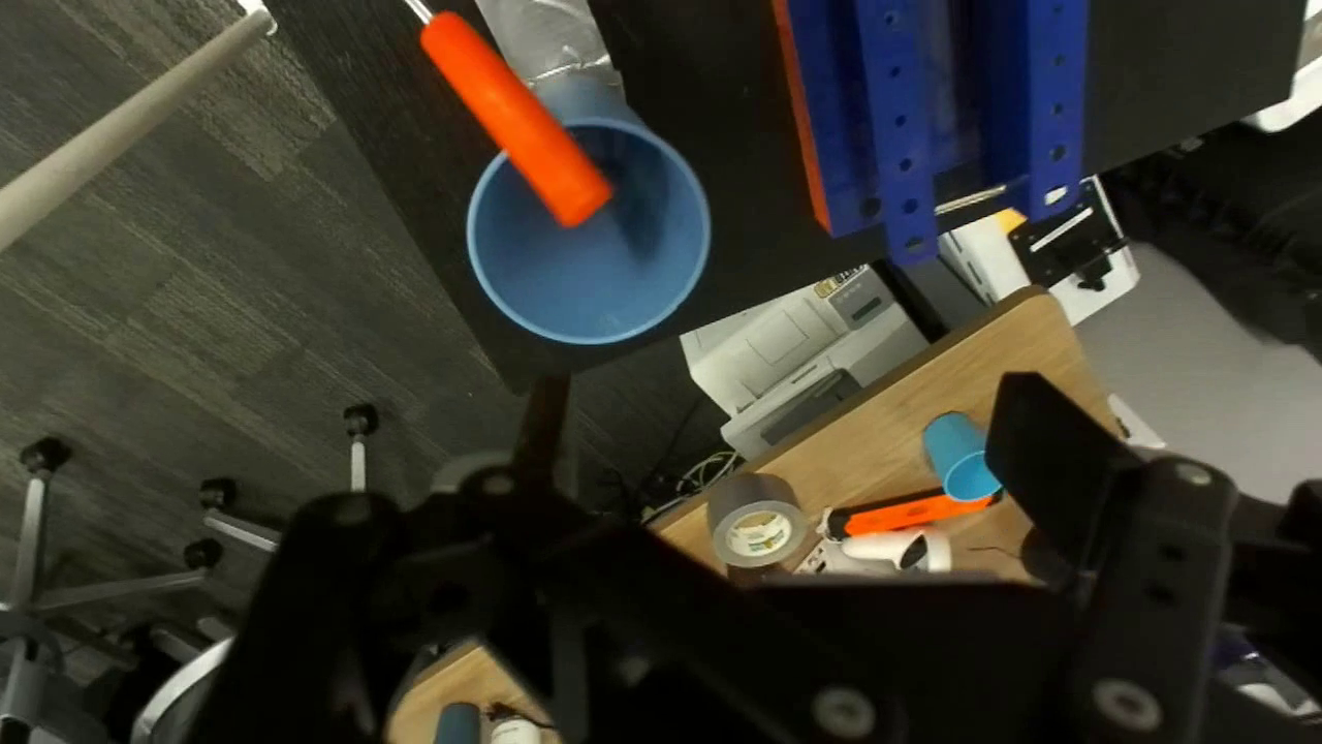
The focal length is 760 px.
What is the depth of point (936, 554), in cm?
95.5
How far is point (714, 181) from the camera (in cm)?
42.2
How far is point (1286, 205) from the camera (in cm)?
112.2
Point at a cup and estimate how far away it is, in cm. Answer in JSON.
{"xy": [952, 435], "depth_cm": 88.3}
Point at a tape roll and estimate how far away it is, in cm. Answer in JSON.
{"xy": [755, 518], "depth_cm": 92.9}
